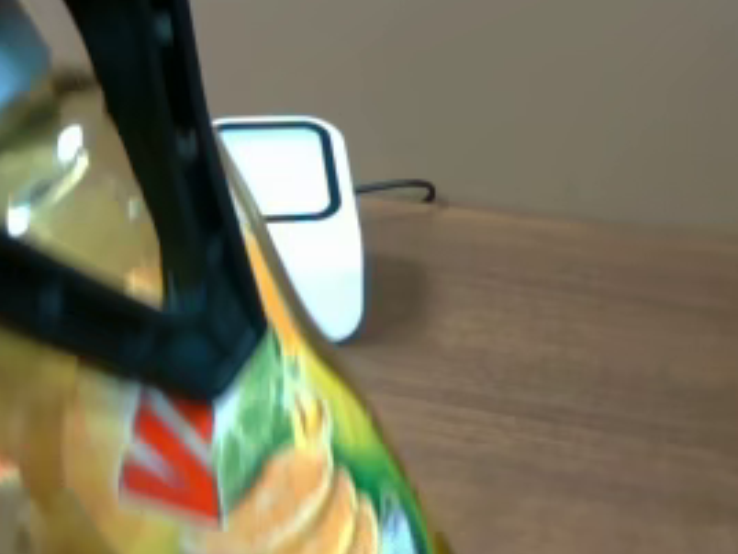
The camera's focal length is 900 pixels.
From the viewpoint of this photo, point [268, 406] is 0.14m away.
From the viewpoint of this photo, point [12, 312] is 0.10m away.
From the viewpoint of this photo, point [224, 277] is 0.13m away.
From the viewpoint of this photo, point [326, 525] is 0.15m away.
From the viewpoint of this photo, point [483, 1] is 0.57m away.
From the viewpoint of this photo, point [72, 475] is 0.13m away.
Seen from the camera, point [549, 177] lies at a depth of 0.61m.
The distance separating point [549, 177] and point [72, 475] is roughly 0.52m.
